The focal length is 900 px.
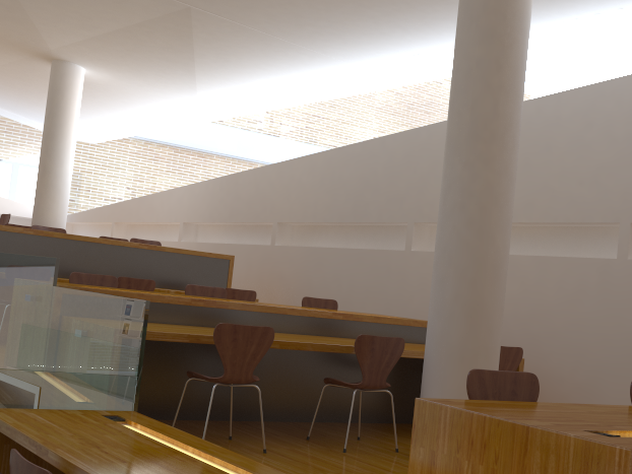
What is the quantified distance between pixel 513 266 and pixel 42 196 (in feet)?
20.3

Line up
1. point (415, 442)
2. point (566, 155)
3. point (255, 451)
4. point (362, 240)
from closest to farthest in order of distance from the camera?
point (415, 442), point (255, 451), point (566, 155), point (362, 240)

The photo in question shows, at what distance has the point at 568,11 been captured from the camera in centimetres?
705

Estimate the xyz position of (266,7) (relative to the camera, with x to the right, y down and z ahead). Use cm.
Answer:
(-44, -202, 791)

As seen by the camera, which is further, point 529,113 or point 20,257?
point 529,113

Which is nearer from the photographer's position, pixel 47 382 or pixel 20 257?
pixel 47 382

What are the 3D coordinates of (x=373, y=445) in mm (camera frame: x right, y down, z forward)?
(354, 1300, 5687)

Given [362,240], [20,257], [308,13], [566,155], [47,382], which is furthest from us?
[362,240]

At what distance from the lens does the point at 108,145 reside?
47.4ft

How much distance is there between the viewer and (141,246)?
8.67m

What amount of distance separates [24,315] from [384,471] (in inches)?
93.8

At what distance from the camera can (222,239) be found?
1143cm

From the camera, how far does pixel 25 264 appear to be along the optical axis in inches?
219

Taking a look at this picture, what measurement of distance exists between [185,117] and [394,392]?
6.73 m

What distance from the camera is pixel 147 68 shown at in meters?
10.6

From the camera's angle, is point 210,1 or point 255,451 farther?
point 210,1

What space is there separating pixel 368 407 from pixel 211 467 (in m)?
3.50

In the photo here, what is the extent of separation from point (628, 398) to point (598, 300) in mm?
717

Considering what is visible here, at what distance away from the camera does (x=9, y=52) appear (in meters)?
11.2

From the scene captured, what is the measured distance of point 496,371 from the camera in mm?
3440

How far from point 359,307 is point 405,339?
6.19 ft

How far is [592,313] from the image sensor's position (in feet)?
22.1

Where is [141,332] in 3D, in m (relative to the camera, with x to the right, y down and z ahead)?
(-0.86, 0.47, 4.41)
